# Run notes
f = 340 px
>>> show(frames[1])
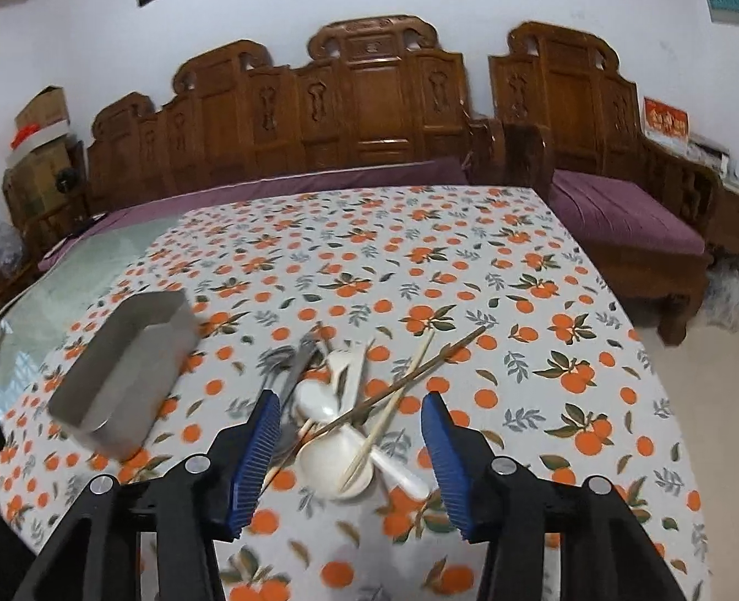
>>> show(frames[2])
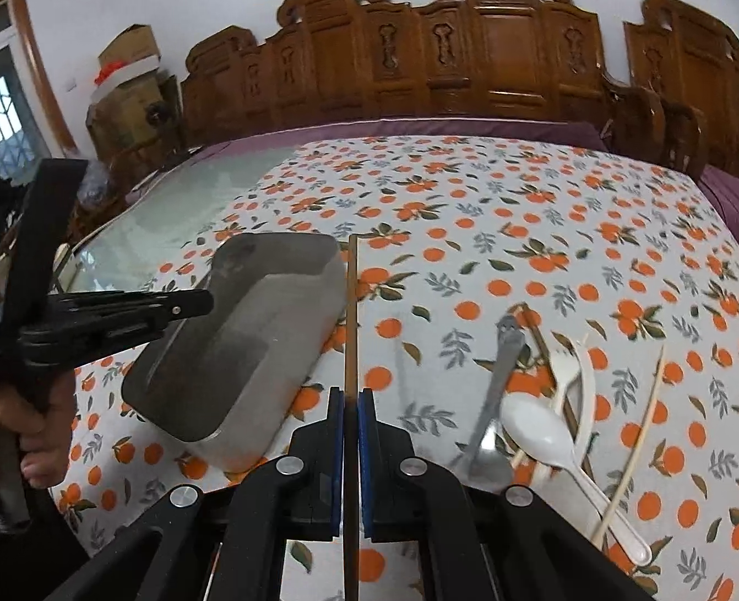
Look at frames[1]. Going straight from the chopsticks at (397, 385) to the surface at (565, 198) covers 818 mm.
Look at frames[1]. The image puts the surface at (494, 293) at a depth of 388 mm.
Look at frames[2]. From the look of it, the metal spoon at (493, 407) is 208 mm from the camera.
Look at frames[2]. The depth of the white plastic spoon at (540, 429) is 175 mm.
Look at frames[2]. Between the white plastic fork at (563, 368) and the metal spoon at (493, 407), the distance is 54 mm.
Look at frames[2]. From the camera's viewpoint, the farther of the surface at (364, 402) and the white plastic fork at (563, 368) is the white plastic fork at (563, 368).
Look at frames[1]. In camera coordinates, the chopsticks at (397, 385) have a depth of 294 mm.
